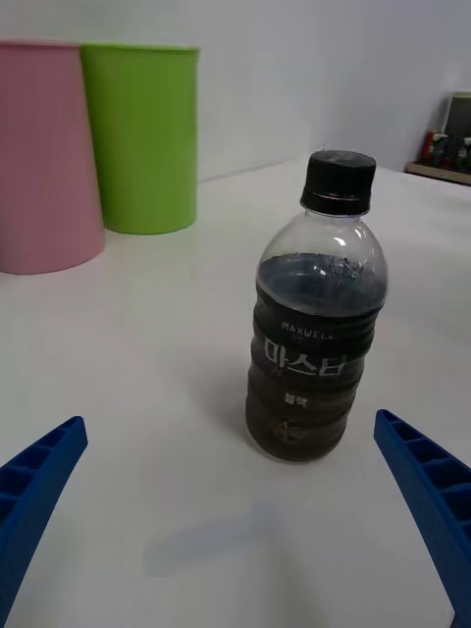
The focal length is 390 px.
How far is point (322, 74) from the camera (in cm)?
87.1
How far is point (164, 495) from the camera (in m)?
0.230
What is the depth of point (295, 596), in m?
0.189
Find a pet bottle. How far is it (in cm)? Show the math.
Location: (316, 334)
Edges: (256, 301), (378, 311)
Apparent size = √((378 − 256)² + (311 − 301)²) = 122 px
True size ≈ 6.2 cm
Distance = focal length × true size / apparent size = 390 × 6.2 / 122 = 19.8 cm
